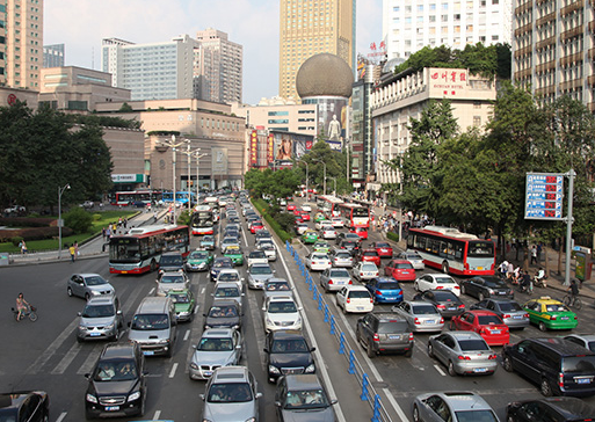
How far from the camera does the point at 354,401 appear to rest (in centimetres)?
1743

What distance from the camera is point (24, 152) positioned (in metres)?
66.3

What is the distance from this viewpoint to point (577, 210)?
40.2 meters

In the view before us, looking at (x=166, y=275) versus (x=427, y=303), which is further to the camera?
(x=166, y=275)

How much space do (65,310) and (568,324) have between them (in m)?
24.0

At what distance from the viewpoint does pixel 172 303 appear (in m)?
25.9

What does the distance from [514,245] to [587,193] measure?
6.92 meters

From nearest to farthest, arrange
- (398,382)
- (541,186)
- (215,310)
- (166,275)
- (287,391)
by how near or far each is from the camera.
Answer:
(287,391), (398,382), (215,310), (166,275), (541,186)

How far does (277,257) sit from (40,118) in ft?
129

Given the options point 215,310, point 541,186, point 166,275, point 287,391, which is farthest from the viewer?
point 541,186

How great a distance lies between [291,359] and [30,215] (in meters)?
64.3

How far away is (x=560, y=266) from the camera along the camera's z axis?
144 feet

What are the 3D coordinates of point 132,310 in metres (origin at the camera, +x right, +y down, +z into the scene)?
(-8.34, 4.99, 29.71)

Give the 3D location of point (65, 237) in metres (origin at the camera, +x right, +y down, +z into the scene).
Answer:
(-23.82, 2.66, 59.74)

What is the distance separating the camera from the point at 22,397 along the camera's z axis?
1461cm

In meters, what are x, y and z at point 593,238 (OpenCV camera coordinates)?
(25.19, 2.28, 51.75)

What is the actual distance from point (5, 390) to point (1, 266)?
29728 millimetres

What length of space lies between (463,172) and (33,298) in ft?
99.2

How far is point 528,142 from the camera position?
43.3 metres

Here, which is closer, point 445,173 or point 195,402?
point 195,402

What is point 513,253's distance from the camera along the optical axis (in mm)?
51017

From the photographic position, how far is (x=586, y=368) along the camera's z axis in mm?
17728

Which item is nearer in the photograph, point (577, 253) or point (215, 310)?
point (215, 310)
